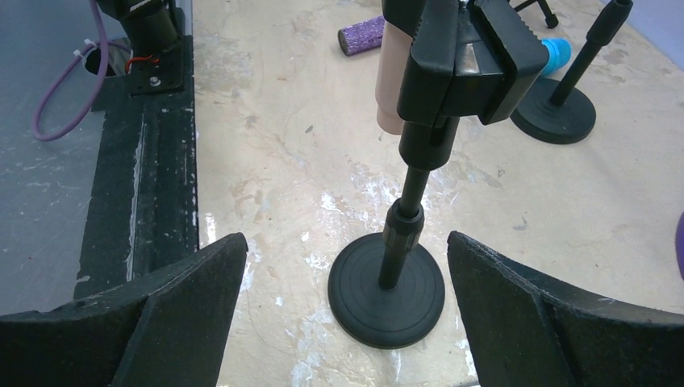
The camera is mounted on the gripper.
- How far is the spot at pixel x=548, y=246 from me, looking through this camera?
- 36.2 cm
- Which is nearest the camera out of the spot at pixel x=625, y=33 and the spot at pixel x=185, y=314?
- the spot at pixel x=185, y=314
- Can you tell how far the spot at pixel x=235, y=253 is from the camera?
- 13.6 cm
